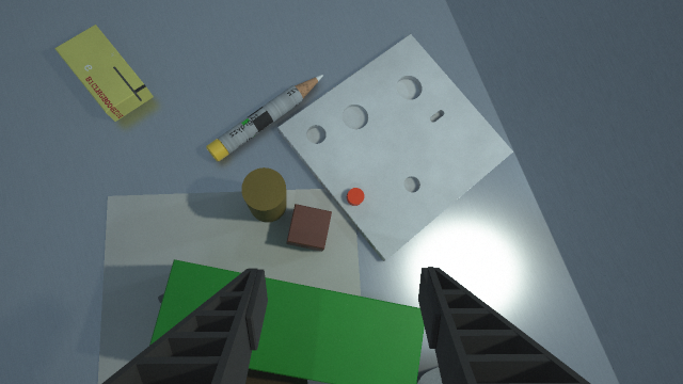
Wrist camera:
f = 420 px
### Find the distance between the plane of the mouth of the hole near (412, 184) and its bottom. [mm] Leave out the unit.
6

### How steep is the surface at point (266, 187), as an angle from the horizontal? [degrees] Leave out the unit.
0

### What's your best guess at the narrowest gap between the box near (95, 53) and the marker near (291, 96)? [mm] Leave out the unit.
70

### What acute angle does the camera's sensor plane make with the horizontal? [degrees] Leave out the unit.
14

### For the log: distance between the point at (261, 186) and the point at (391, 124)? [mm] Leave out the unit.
145

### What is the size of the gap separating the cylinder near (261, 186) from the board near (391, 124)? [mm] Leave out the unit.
32

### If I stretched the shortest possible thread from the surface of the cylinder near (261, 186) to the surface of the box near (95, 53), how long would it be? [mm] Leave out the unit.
127

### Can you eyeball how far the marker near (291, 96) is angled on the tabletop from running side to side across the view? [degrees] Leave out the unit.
40

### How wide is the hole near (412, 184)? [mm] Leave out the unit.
15

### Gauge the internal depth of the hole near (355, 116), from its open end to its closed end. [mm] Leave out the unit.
5

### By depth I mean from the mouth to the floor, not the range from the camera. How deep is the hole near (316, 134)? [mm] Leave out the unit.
8

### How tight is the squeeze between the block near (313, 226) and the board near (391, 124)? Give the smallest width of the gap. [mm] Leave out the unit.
13

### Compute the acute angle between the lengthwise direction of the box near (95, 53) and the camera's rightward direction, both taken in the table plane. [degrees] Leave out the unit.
50

